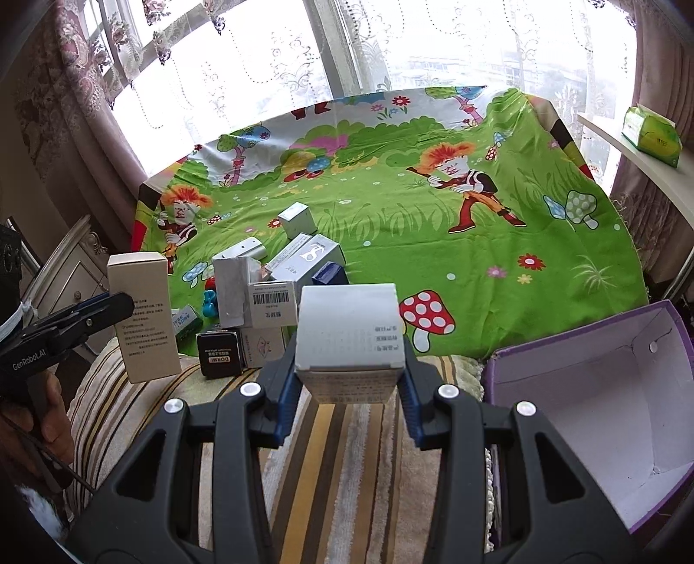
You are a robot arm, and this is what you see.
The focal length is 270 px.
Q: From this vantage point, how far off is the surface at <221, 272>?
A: 0.224 m.
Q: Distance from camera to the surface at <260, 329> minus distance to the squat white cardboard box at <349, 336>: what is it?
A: 0.136 m.
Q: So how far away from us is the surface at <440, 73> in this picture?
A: 0.517 m.
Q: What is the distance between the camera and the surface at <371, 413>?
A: 0.154 m.
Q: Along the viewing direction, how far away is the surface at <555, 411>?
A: 0.157 m.
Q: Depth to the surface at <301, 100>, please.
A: 0.622 m.
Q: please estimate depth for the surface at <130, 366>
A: 0.141 m.
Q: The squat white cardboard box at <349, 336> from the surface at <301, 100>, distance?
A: 0.734 m.
